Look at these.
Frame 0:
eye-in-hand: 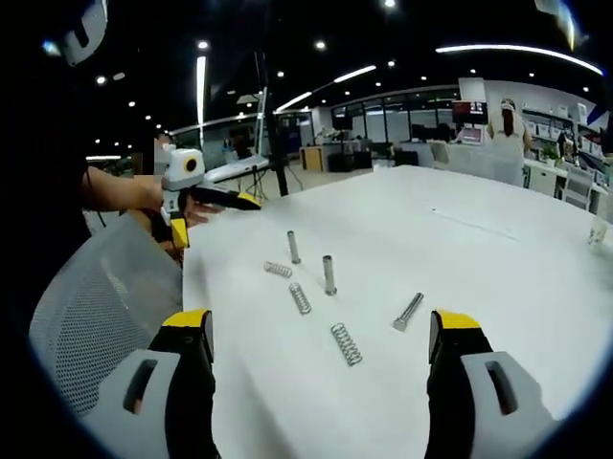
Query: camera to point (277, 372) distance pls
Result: Close to 16.5 centimetres.
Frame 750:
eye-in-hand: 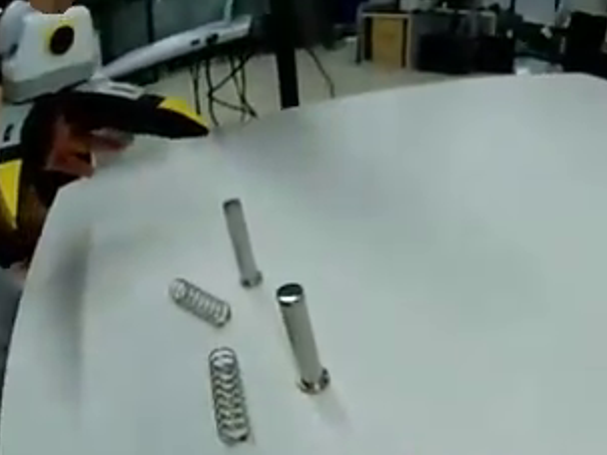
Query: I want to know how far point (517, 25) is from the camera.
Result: Point (517, 25) sits about 441.0 centimetres away.
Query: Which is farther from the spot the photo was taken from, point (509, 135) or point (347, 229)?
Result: Point (509, 135), I'd say.
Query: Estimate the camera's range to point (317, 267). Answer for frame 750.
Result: Approximately 28.5 centimetres.
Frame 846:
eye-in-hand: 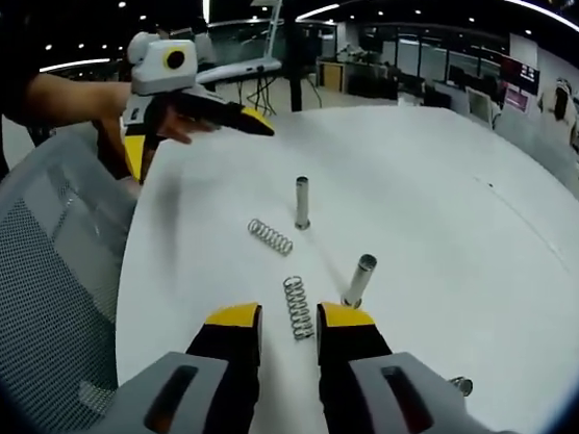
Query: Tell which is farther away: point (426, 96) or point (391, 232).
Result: My answer is point (426, 96).
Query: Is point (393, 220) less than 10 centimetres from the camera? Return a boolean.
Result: false
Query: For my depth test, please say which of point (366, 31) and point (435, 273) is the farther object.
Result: Point (366, 31) is the farther one.
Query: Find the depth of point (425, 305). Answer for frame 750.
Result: Approximately 23.4 centimetres.
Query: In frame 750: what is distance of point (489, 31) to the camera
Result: I'd say 444.6 centimetres.
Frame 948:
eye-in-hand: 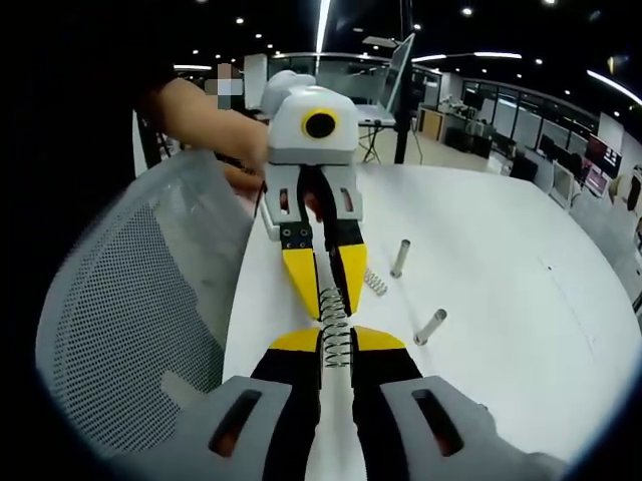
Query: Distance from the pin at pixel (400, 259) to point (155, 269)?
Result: Roughly 28.9 centimetres.
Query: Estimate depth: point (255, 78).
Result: Looks like 384.8 centimetres.
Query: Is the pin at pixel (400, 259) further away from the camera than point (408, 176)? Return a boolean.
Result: false
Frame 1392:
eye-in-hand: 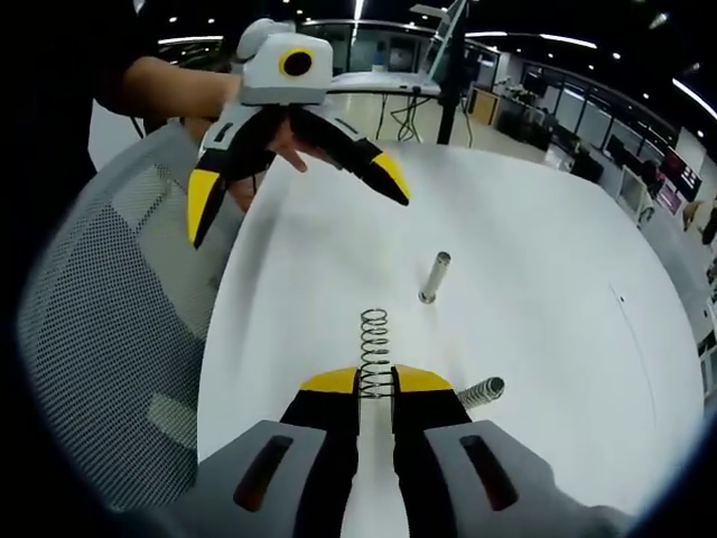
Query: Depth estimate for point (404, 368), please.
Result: The depth is 10.6 centimetres.
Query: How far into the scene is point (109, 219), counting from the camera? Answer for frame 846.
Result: It's about 22.6 centimetres away.
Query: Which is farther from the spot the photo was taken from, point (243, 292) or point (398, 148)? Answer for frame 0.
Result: point (398, 148)
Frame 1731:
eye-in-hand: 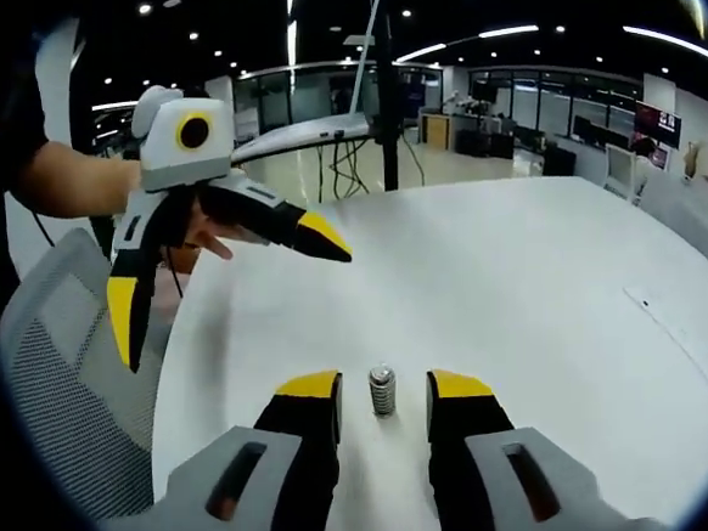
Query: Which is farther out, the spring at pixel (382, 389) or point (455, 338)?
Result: Farther: point (455, 338)
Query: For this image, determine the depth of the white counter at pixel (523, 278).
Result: About 26.5 centimetres.
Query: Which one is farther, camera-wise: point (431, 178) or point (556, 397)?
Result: point (431, 178)
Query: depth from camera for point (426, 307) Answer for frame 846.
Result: Somewhere near 15.2 centimetres.
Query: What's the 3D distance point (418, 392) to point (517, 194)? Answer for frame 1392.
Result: That's roughly 45.4 centimetres.
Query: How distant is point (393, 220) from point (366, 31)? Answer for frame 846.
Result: My estimate is 609.6 centimetres.
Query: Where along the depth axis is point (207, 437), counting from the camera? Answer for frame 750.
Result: The camera is 18.3 centimetres from point (207, 437).
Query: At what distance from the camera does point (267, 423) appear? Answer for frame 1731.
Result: I'd estimate 7.1 centimetres.
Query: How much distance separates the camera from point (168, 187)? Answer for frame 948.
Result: Around 21.1 centimetres.
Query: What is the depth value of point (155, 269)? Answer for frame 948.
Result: 17.2 centimetres from the camera.
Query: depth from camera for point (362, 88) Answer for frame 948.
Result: Close to 417.0 centimetres.
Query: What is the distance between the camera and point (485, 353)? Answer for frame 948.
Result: Around 17.4 centimetres.
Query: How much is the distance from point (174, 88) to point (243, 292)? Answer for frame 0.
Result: Around 495.4 centimetres, point to point.
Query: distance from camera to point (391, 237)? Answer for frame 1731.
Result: Point (391, 237) sits about 37.5 centimetres away.
